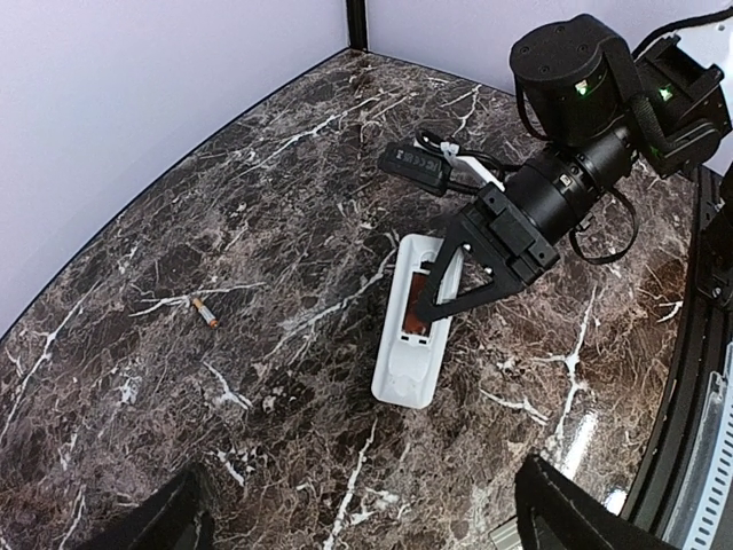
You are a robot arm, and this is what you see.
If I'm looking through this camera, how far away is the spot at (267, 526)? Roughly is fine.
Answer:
28 cm
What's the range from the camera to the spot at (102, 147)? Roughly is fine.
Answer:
46 cm
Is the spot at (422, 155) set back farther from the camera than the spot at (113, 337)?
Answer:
no
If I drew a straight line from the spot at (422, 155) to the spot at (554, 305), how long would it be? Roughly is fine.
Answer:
22 cm
